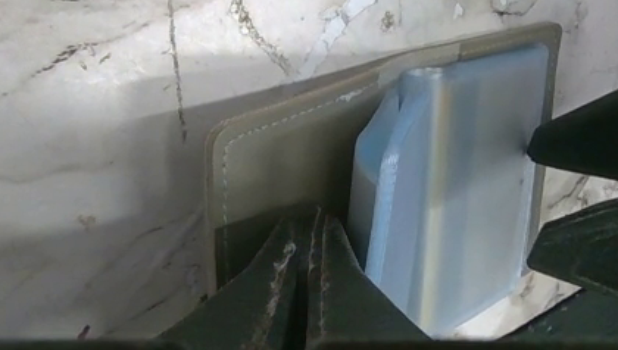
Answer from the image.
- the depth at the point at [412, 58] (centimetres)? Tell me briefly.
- Roughly 18.6 cm from the viewpoint.
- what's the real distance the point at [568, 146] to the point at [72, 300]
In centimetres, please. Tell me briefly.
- ~16.4 cm
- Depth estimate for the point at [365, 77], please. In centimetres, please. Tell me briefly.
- About 17.4 cm from the camera.
